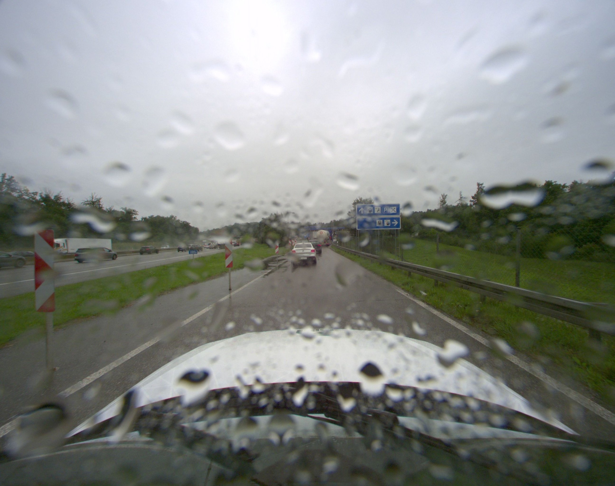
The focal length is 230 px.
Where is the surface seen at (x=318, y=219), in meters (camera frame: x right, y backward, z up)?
(1.30, -45.41, 4.27)

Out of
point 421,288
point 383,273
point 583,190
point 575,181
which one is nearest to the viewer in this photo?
point 421,288

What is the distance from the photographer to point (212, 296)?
288 inches

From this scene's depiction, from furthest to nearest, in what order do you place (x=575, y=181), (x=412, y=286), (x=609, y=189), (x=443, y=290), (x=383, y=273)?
1. (x=575, y=181)
2. (x=609, y=189)
3. (x=383, y=273)
4. (x=412, y=286)
5. (x=443, y=290)

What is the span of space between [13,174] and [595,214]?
3354 inches

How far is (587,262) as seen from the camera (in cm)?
3493

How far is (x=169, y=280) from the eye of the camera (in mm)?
10191

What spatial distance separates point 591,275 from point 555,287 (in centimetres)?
924

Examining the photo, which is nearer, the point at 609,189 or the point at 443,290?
the point at 443,290

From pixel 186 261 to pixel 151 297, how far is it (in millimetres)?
11993

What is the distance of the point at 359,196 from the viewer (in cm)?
4290

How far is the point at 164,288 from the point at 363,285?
22.3 ft

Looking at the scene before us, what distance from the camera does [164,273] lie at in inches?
461

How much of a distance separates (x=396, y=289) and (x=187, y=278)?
8800mm

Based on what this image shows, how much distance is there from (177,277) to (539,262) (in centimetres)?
5603

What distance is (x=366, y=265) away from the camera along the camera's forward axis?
1395cm

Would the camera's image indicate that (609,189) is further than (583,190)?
No

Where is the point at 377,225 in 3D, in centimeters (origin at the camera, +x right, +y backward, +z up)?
(666, -2340, 167)

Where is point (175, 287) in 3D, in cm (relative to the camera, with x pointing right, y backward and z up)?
(-489, -827, -163)

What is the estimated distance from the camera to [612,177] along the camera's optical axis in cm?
5621

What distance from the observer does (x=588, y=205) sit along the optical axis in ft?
180

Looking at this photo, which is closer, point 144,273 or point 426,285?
point 426,285

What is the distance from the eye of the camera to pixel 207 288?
7.57m
